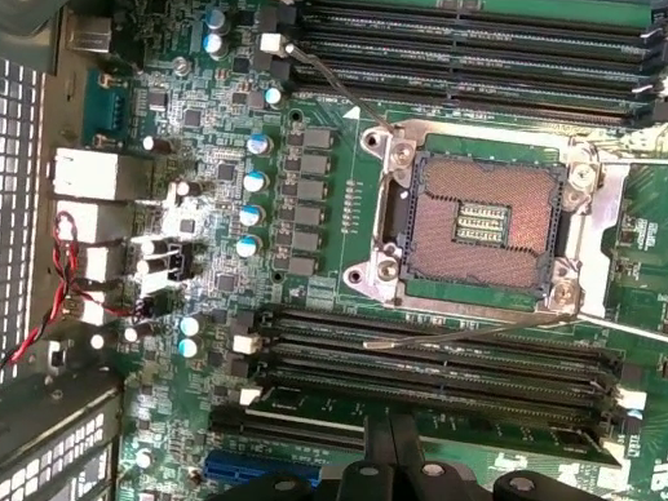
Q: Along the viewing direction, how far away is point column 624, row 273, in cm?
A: 20 cm
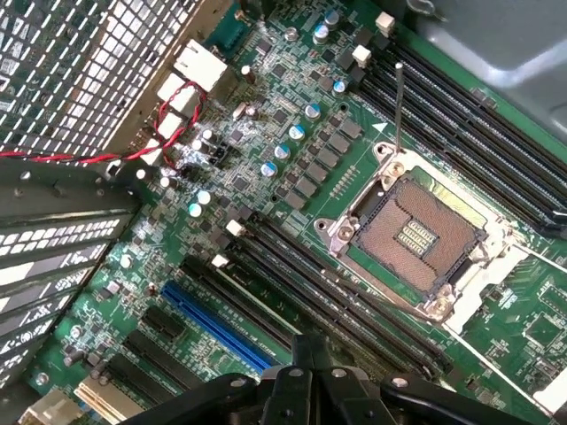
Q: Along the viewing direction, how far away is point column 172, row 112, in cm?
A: 19 cm
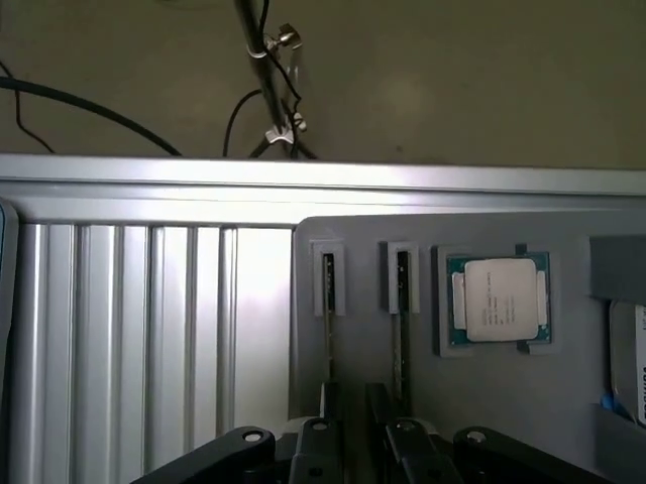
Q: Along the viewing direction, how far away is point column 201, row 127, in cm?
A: 107 cm
